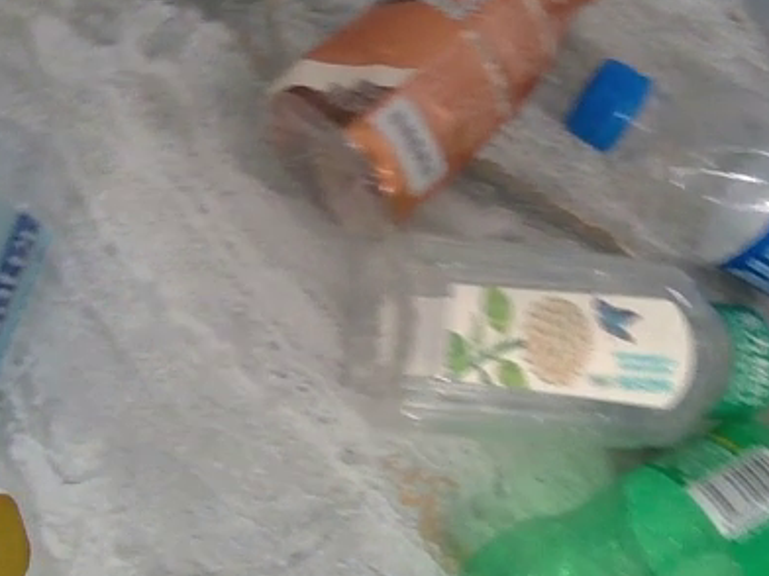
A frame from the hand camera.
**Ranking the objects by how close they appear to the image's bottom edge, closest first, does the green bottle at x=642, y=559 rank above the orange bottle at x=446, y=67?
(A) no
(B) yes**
B

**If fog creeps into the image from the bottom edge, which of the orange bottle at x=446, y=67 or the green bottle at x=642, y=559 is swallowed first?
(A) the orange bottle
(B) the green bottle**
B

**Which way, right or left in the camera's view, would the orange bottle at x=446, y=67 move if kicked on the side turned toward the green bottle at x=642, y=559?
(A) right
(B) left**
B

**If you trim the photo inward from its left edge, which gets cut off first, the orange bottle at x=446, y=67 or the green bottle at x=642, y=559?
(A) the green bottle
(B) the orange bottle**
B

